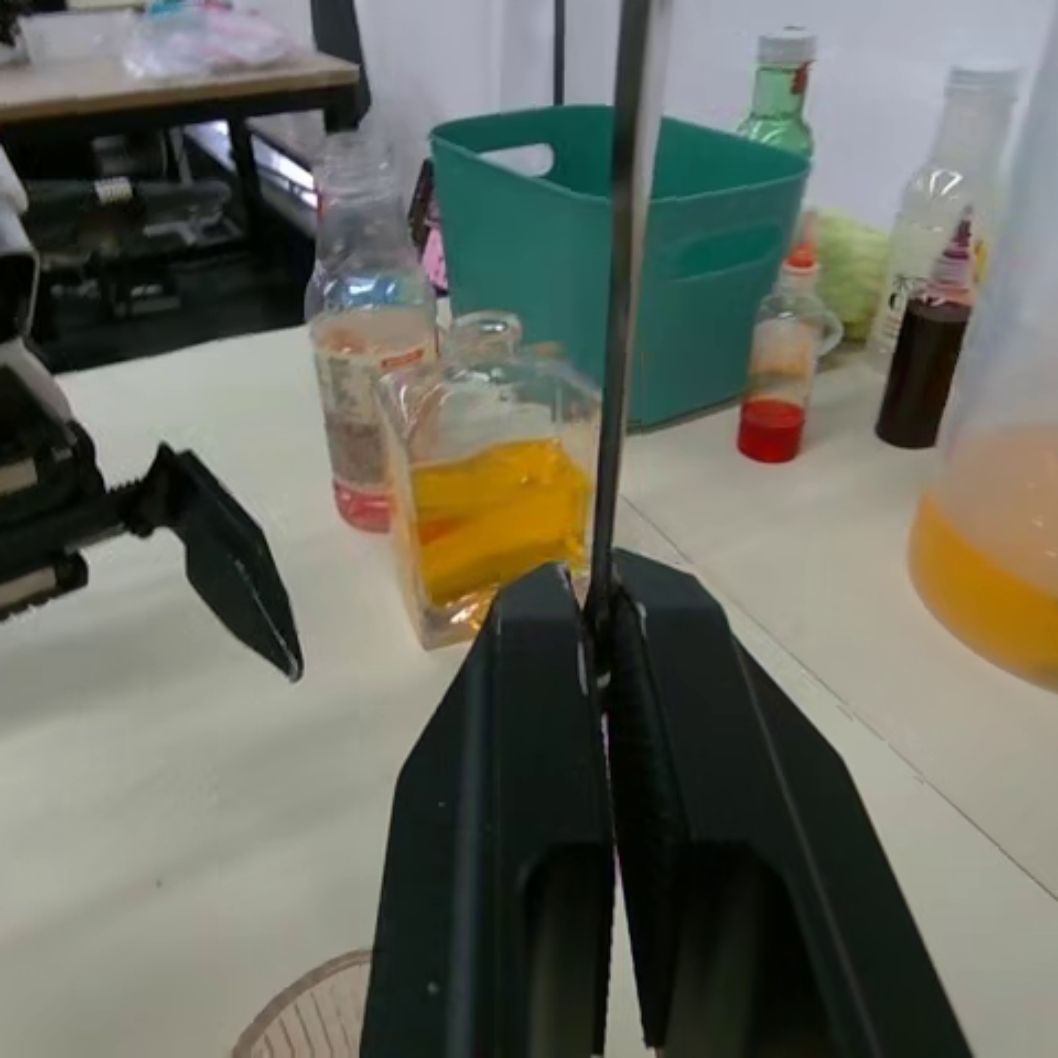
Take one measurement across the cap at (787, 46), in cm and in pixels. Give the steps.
True span ≈ 3.8 cm
Edges: (759, 46), (814, 46)
Span in the image = 814 − 759 = 55 px
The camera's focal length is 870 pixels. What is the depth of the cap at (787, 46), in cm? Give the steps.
Distance = focal length × true span ÷ span in the image = 870 × 3.8 ÷ 55 = 60.1 cm
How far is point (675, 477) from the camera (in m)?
0.510
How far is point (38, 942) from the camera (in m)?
0.283
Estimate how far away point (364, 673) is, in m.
0.384
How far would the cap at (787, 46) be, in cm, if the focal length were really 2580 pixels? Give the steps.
Distance = focal length × true span ÷ span in the image = 2580 × 3.8 ÷ 55 = 178.3 cm
